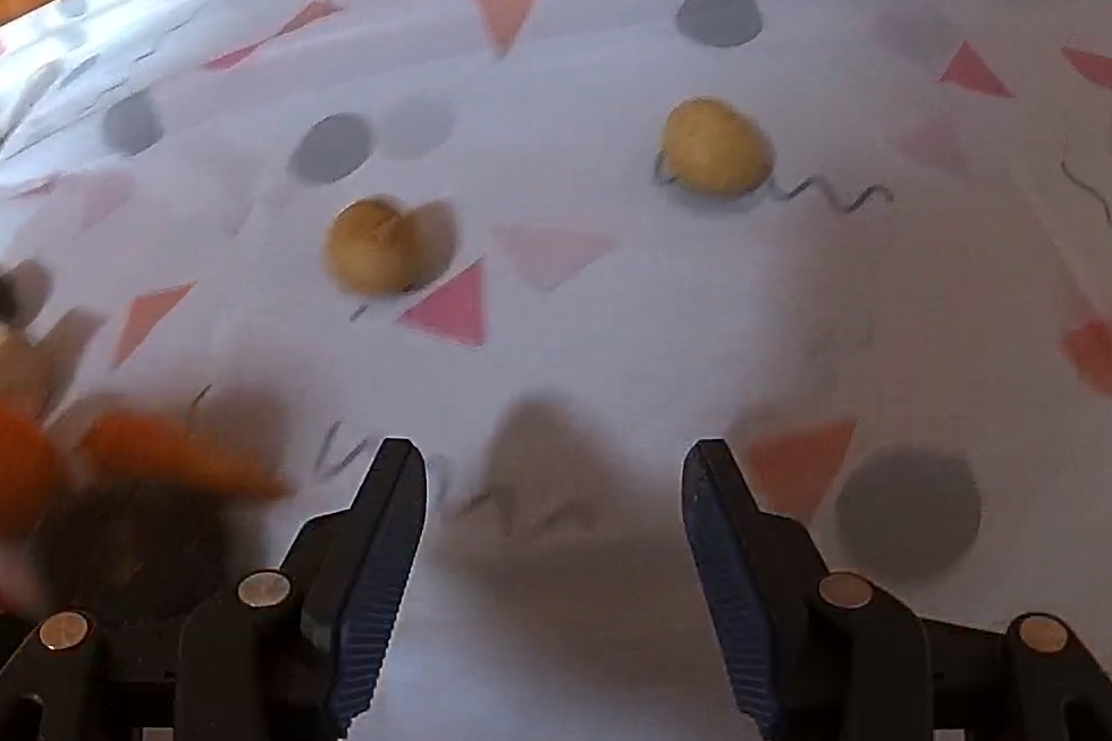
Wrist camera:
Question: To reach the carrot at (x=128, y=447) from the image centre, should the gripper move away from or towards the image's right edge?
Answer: Away from.

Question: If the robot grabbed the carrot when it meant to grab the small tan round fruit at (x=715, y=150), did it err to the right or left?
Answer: Left.

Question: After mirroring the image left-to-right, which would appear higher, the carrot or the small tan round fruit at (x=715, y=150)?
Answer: The small tan round fruit.

